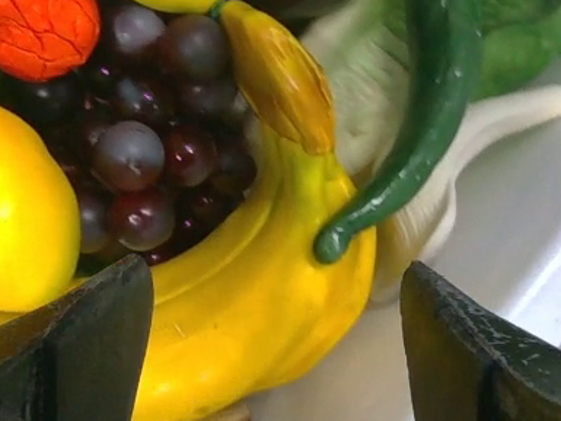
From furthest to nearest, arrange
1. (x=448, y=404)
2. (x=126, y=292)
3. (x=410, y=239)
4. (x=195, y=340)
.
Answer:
(x=410, y=239) > (x=195, y=340) > (x=126, y=292) > (x=448, y=404)

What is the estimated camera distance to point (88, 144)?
201mm

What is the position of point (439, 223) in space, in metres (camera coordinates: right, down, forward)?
(0.053, 0.004, 0.206)

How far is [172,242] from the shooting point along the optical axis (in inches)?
8.56

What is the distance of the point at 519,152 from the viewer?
225 mm

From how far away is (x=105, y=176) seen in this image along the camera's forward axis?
0.185 meters

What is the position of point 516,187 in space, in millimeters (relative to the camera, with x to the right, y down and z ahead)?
(81, -8, 213)

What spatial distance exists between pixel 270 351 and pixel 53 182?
0.079 m

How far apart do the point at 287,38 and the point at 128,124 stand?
54 mm

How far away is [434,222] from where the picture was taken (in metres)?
0.208

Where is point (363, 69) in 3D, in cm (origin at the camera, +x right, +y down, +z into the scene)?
(3.1, -5.3, 23.3)

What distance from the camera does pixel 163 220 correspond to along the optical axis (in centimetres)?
19.5

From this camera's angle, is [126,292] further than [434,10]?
No

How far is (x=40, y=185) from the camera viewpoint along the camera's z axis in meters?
0.173

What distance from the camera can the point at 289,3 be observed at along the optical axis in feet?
0.666

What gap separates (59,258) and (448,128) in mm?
122

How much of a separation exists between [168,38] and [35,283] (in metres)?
0.079

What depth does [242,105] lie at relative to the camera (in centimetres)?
21.4

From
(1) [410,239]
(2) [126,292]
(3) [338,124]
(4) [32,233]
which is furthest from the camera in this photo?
(3) [338,124]

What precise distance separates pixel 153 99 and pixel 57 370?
4.52 inches

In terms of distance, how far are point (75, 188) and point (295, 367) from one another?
0.293 feet

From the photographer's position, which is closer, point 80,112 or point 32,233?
point 32,233
